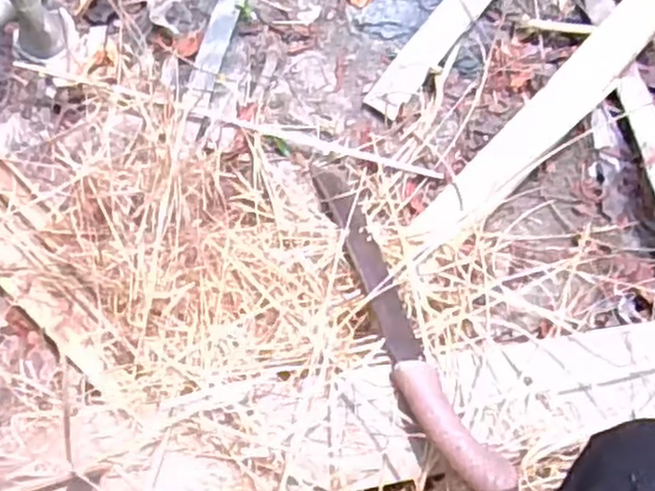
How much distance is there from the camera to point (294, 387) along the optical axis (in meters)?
0.63

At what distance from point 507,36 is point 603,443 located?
629 millimetres

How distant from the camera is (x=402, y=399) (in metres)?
0.63

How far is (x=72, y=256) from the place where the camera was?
2.438ft

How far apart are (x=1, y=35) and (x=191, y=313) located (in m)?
0.49

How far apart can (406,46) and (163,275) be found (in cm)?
42.8

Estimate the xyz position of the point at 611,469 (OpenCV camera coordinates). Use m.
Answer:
(0.151, 0.119, 0.402)

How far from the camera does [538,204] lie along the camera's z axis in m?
0.83

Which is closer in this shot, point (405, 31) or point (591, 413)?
point (591, 413)

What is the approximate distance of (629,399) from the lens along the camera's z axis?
2.186ft

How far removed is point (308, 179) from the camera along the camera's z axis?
0.84 m

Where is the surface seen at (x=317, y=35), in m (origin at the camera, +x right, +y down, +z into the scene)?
(-0.013, -0.258, 0.919)

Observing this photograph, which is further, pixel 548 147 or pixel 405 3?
pixel 405 3

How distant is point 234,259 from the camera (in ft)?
2.36

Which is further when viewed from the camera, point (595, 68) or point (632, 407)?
point (595, 68)

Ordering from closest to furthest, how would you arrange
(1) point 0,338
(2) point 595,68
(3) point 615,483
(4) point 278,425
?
(3) point 615,483 → (4) point 278,425 → (1) point 0,338 → (2) point 595,68

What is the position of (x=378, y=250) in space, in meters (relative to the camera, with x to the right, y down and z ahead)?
(0.052, 0.005, 0.751)

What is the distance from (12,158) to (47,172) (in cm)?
4.7

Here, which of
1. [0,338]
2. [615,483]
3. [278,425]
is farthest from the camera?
[0,338]

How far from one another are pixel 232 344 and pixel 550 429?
0.936 ft

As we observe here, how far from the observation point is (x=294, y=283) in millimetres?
715

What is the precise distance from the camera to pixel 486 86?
35.21 inches

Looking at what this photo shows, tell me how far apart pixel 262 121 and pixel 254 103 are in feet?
0.08
